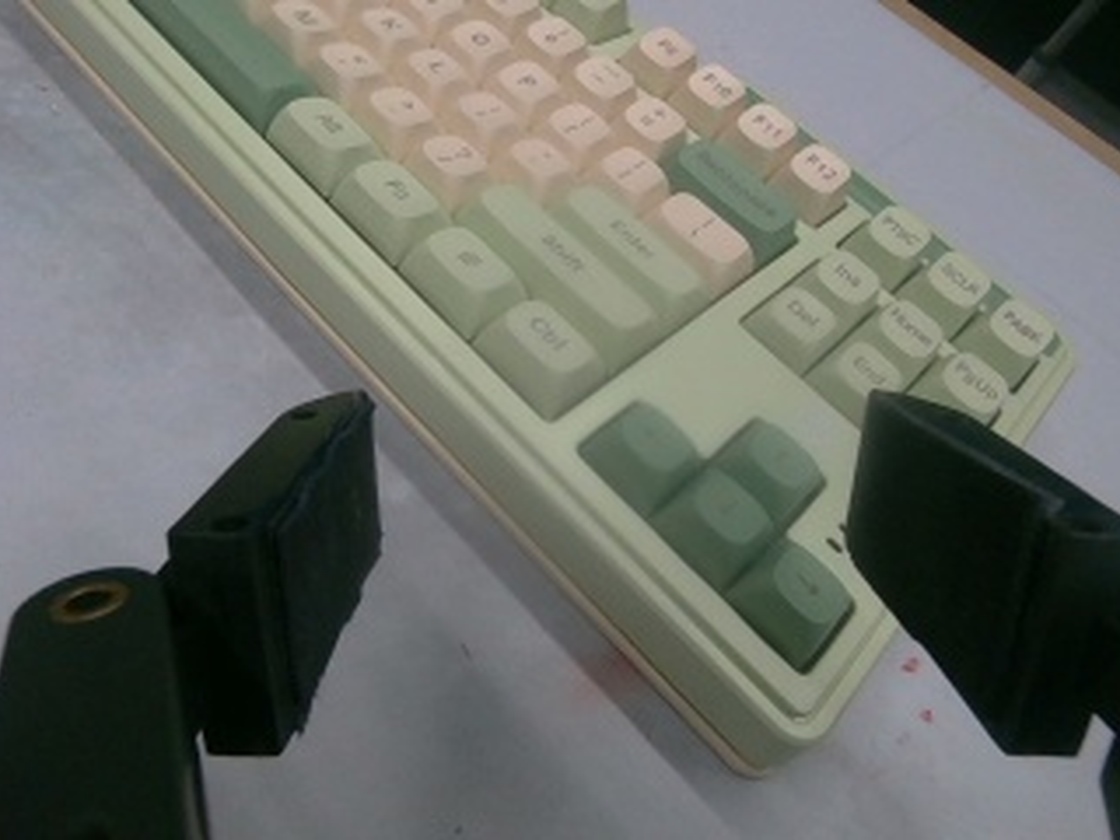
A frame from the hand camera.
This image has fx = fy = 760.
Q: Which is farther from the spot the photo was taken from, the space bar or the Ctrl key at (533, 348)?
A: the space bar
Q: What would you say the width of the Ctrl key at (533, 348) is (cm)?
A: about 2.1 cm
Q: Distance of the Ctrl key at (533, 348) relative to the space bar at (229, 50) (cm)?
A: about 10.2 cm
